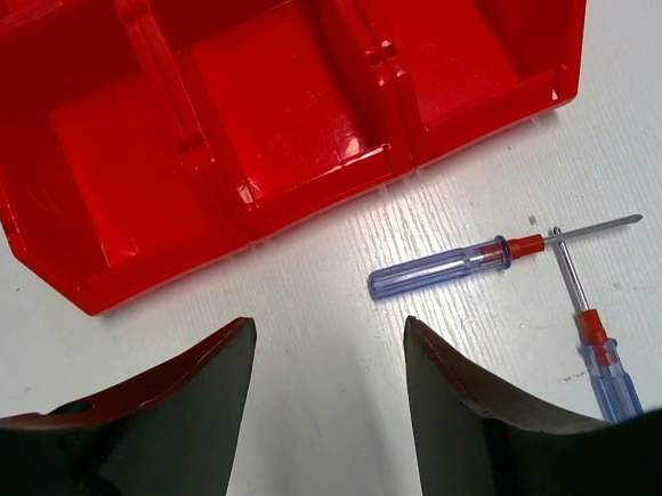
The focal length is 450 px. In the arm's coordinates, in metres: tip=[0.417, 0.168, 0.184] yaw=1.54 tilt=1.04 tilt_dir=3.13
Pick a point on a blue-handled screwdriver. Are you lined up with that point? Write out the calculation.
Blue-handled screwdriver: at (612, 382)
Going straight down, the gripper lands at: (347, 339)
Error right in the picture ≈ 0.178 m
Error up in the picture ≈ -0.029 m
Picture right, in the arm's axes = (cos(yaw), sin(yaw)) = (cos(1.54), sin(1.54)) = (0.031, 1.000)
Picture up, in the arm's axes = (-sin(yaw), cos(yaw)) = (-1.000, 0.031)
Move = error right × picture right + error up × picture up = 0.178 × (0.031, 1.000) + (-0.029) × (-1.000, 0.031) = (0.035, 0.177) m
Goal = tip + move = (0.417, 0.168) + (0.035, 0.177) = (0.452, 0.345) m
Distance to move = √(0.035² + 0.177²) = 0.180 m
Lined up (within 0.02 m)? 0.180 ≥ 0.02, so no
